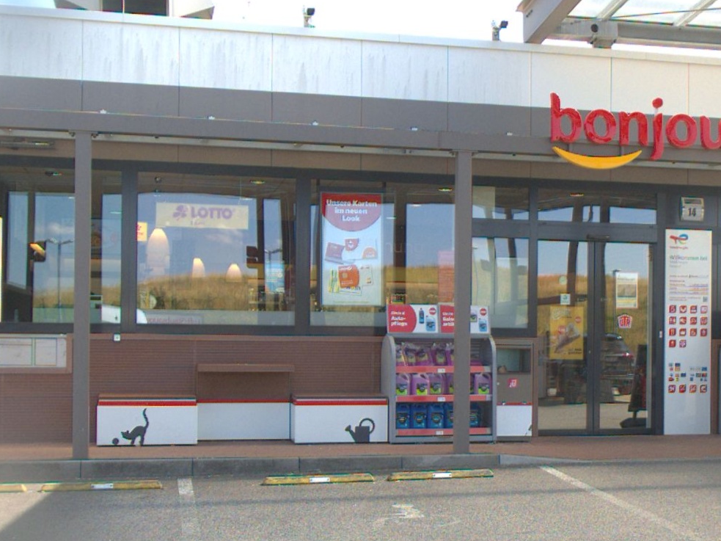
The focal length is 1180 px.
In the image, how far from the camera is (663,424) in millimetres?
13753

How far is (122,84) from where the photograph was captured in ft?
42.6

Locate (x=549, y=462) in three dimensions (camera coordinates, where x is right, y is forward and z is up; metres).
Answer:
(1.90, 11.75, -1.83)

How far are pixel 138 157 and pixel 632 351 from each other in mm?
6890

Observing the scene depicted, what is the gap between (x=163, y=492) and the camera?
33.5ft

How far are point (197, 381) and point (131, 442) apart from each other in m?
1.00

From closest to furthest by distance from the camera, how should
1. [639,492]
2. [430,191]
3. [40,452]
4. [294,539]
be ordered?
[294,539] < [639,492] < [40,452] < [430,191]

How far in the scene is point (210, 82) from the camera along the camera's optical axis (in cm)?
1314

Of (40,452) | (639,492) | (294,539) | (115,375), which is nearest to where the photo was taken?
(294,539)

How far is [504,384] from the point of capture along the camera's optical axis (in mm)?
13040

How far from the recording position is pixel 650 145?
40.0 ft

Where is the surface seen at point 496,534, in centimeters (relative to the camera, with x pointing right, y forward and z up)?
(95, 821, -177)

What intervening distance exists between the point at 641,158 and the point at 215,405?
5195mm

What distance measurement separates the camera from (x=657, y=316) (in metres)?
13.9

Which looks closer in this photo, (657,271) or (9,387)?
(9,387)

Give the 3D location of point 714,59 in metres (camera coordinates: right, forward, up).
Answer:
(4.27, 14.16, 2.44)

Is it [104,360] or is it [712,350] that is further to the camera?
[712,350]

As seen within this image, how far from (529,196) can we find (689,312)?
3345 millimetres

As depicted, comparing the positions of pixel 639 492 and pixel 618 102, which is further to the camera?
pixel 618 102

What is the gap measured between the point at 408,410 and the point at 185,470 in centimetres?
269

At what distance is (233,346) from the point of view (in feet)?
42.6

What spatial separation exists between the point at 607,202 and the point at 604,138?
5135 millimetres

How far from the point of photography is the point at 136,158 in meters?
12.9
